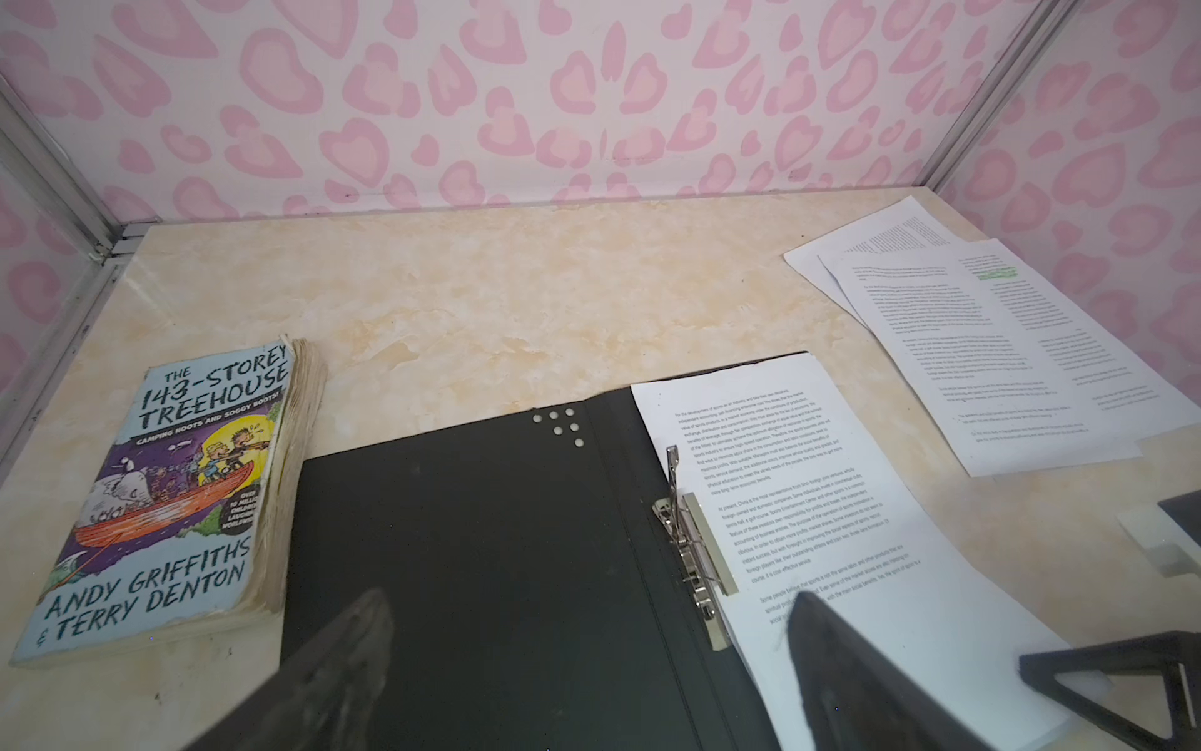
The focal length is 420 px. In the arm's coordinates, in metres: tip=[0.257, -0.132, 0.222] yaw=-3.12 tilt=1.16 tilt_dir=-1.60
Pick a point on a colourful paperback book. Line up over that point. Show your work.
Colourful paperback book: at (176, 495)
Spot straight below the gripper: (544, 699)
Gap right in the image ≈ -0.252 m
Gap up in the image ≈ 0.103 m
Image right, in the arm's axes = (cos(yaw), sin(yaw)) = (cos(-3.12), sin(-3.12)) = (-1.000, -0.022)
Image up, in the arm's axes = (-sin(yaw), cos(yaw)) = (0.022, -1.000)
Move = gap right * image right + gap up * image up = -0.252 * (-1.000, -0.022) + 0.103 * (0.022, -1.000) = (0.254, -0.097) m
Target = tip + move = (0.257, -0.132) + (0.254, -0.097) = (0.511, -0.229) m
Length of the move = sqrt(0.254^2 + (-0.097)^2) = 0.272 m
Lined up already (within 0.02 m)? 0.272 >= 0.02, so no
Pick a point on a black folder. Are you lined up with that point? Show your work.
Black folder: at (486, 552)
Spot straight below the gripper: (544, 699)
Gap right in the image ≈ -0.045 m
Gap up in the image ≈ 0.081 m
Image right, in the arm's axes = (cos(yaw), sin(yaw)) = (cos(-3.12), sin(-3.12)) = (-1.000, -0.022)
Image up, in the arm's axes = (-sin(yaw), cos(yaw)) = (0.022, -1.000)
Move = gap right * image right + gap up * image up = -0.045 * (-1.000, -0.022) + 0.081 * (0.022, -1.000) = (0.047, -0.080) m
Target = tip + move = (0.257, -0.132) + (0.047, -0.080) = (0.304, -0.212) m
Length of the move = sqrt(0.047^2 + (-0.080)^2) = 0.093 m
Lined up (within 0.02 m)? 0.093 >= 0.02, so no
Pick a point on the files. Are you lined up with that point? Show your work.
Files: at (812, 495)
Spot straight below the gripper: (544, 699)
Gap right in the image ≈ 0.218 m
Gap up in the image ≈ 0.129 m
Image right, in the arm's axes = (cos(yaw), sin(yaw)) = (cos(-3.12), sin(-3.12)) = (-1.000, -0.022)
Image up, in the arm's axes = (-sin(yaw), cos(yaw)) = (0.022, -1.000)
Move = gap right * image right + gap up * image up = 0.218 * (-1.000, -0.022) + 0.129 * (0.022, -1.000) = (-0.215, -0.134) m
Target = tip + move = (0.257, -0.132) + (-0.215, -0.134) = (0.042, -0.266) m
Length of the move = sqrt((-0.215)^2 + (-0.134)^2) = 0.253 m
Lined up (within 0.02 m)? 0.253 >= 0.02, so no
